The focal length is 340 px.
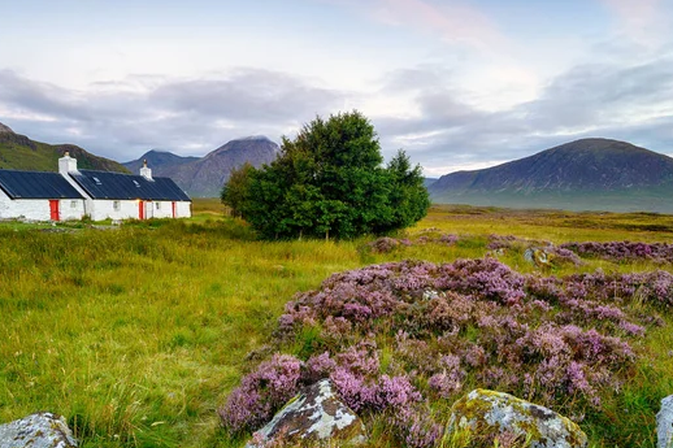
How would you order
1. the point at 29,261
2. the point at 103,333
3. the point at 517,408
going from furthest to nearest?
the point at 29,261, the point at 103,333, the point at 517,408

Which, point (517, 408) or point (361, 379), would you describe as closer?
point (517, 408)

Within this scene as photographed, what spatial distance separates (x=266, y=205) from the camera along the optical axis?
63.6ft

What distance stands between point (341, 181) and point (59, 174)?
4797cm

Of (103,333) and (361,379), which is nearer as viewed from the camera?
(361,379)

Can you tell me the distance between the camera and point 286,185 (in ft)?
64.3

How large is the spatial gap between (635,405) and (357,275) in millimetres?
5790

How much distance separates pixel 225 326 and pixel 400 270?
16.8 ft

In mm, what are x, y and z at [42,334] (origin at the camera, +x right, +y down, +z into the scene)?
(-5079, 1909, 5671)

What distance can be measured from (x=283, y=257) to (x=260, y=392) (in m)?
10.5

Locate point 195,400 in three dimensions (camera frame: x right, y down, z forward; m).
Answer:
(-1.92, 2.41, 4.51)

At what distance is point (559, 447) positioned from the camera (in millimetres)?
2897

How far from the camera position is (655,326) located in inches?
247

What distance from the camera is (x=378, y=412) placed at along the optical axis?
356 centimetres

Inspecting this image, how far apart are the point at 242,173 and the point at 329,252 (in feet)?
124

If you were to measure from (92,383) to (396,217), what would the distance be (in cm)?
2193

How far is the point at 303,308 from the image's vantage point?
6.85 metres

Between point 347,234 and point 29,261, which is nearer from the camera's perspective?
point 29,261

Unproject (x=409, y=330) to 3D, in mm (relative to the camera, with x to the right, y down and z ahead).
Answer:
(1299, 1902, 6014)

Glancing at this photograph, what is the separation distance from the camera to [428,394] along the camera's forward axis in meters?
3.91

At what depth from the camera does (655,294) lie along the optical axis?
7.63 meters

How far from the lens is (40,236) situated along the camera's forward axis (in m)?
12.9

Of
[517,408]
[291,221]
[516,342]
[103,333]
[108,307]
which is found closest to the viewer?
[517,408]
